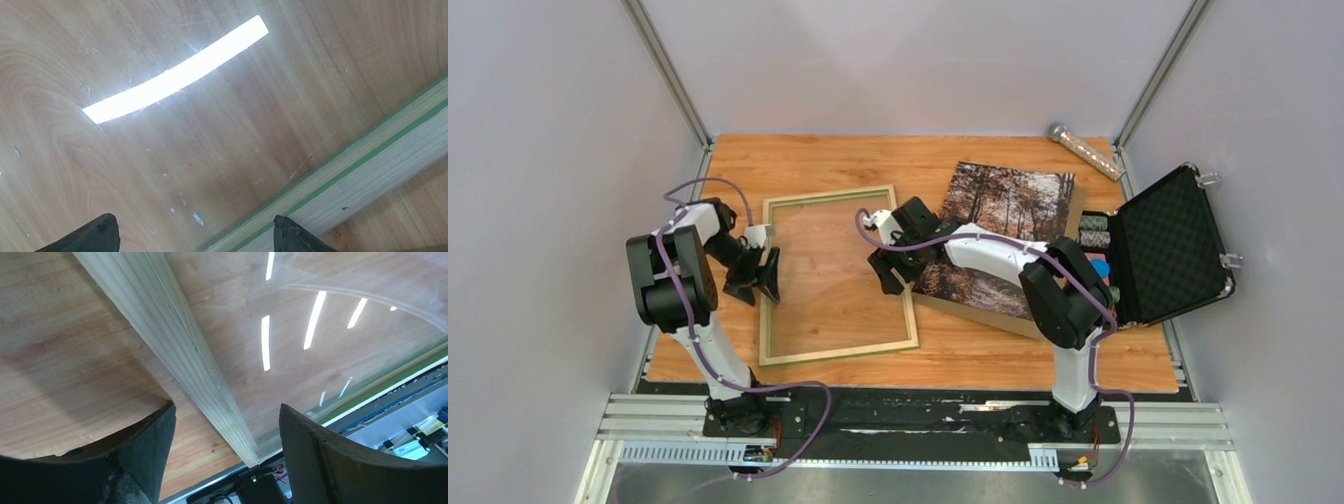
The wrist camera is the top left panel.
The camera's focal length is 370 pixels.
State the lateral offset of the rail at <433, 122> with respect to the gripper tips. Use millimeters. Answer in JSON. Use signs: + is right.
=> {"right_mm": 85}
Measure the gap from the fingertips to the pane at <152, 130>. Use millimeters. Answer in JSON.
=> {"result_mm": 53}
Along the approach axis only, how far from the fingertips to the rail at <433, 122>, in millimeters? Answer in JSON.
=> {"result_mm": 17}
